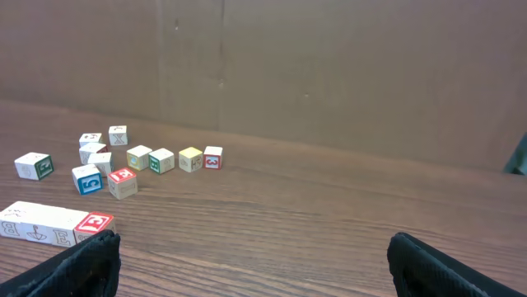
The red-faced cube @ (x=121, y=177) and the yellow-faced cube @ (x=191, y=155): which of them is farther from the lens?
The yellow-faced cube

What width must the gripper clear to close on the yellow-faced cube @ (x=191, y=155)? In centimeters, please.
4.0 centimeters

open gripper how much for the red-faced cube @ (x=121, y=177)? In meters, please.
0.041 meters

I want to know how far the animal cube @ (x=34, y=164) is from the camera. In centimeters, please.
39.0 centimeters

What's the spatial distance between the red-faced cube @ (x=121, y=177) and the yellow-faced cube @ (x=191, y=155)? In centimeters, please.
11.6 centimeters

